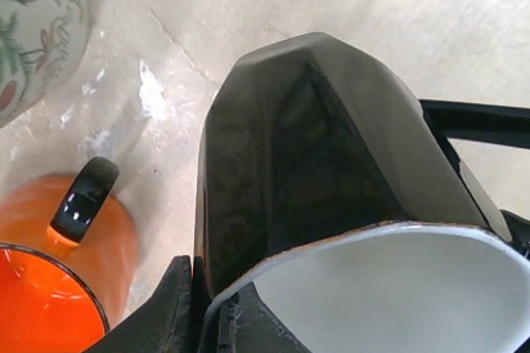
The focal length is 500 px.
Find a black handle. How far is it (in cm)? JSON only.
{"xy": [88, 192], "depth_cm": 20.5}
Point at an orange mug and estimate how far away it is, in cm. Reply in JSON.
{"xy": [27, 285], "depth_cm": 29.4}
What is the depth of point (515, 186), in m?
0.282
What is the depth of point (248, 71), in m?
0.159
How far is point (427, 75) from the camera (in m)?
0.258
